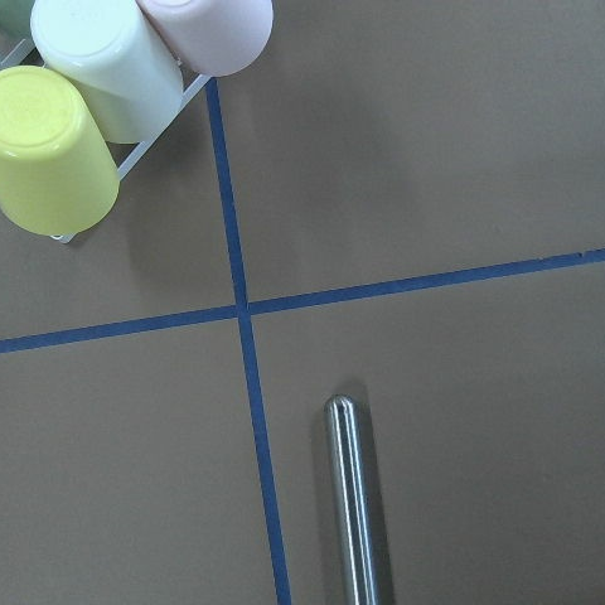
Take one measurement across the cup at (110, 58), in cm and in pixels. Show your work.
Actual span ≈ 5.3 cm
Edges: (75, 83), (153, 29)
Span in pixels = √((153 - 75)² + (83 - 29)²) = 95 px
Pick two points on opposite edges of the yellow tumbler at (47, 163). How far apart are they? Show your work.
Actual span ≈ 9.9 cm
Edges: (4, 69), (78, 231)
Span in pixels = √((78 - 4)² + (231 - 69)²) = 178 px
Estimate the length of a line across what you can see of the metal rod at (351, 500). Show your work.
Actual span ≈ 2.3 cm
Edges: (335, 502), (366, 499)
Span in pixels = √((366 - 335)² + (502 - 499)²) = 31 px
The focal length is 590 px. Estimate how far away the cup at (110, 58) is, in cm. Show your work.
Depth = focal length × actual span / span in pixels = 590 × 5.3 / 95 = 32.9 cm
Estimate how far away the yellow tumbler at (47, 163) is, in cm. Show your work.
Depth = focal length × actual span / span in pixels = 590 × 9.9 / 178 = 32.8 cm
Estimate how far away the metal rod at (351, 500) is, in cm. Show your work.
Depth = focal length × actual span / span in pixels = 590 × 2.3 / 31 = 43.8 cm
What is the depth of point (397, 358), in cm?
44.4
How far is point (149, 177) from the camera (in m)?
0.458
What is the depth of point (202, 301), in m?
0.447
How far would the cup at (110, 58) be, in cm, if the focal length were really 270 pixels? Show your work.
Depth = focal length × actual span / span in pixels = 270 × 5.3 / 95 = 15.1 cm
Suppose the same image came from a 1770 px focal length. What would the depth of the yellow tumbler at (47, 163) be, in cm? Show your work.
Depth = focal length × actual span / span in pixels = 1770 × 9.9 / 178 = 98.4 cm
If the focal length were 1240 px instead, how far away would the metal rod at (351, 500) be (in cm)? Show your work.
Depth = focal length × actual span / span in pixels = 1240 × 2.3 / 31 = 92.0 cm
